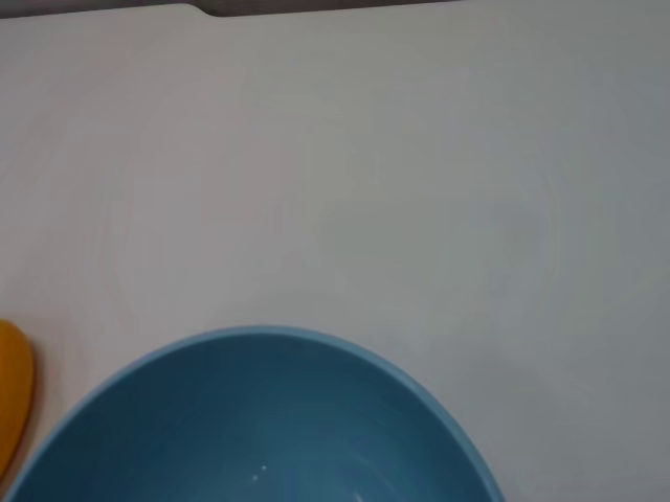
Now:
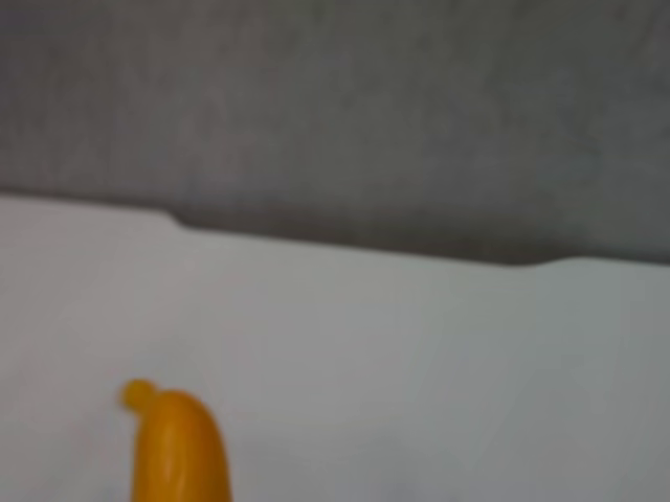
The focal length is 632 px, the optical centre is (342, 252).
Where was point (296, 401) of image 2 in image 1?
[382, 204]
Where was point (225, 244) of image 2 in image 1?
[268, 28]
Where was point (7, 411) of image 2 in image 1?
[73, 255]
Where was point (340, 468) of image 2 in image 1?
[445, 274]
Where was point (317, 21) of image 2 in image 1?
out of view
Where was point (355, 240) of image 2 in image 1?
out of view
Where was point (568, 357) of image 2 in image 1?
out of view
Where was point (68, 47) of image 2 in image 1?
out of view
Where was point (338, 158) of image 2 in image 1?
out of view
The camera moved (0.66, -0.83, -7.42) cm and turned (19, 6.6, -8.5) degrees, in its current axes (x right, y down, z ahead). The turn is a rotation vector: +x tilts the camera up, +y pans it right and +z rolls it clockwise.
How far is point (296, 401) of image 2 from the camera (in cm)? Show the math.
Match in image 1: (382, 204)
Lens distortion: small
With the camera's turn undone = (382, 204) rotated by (-19, -6.6, 8.5) degrees = (300, 418)
Disparity in y = 418 - 401 = 17 px
Pixels from centre = 418 - 252 = 166 px
Depth = (focal length * move down - pixels from centre * move ahead) / disparity = (632 * (-0.83) - 166 * (-7.42)) / 17 = (-524.56 - (-1231.72)) / 17 = 707.16 / 17 = 41.6 cm
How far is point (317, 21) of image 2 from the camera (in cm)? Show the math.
Match in image 1: out of view, so can't triangulate
Depth by eye ~ 46.7 cm
